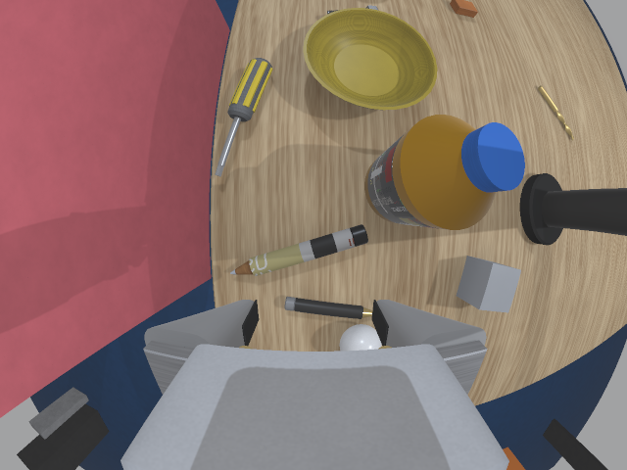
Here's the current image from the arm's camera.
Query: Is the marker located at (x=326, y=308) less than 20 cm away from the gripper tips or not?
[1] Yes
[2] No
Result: 1
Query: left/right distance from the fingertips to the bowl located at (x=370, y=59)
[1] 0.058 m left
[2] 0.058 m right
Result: 2
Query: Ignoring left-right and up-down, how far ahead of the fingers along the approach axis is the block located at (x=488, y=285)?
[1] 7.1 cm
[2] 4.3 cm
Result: 1
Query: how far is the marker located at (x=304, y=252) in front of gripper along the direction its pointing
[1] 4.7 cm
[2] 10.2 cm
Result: 2
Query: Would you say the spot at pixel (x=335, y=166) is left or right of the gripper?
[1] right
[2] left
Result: 1
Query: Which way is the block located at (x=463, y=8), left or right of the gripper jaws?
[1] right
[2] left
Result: 1
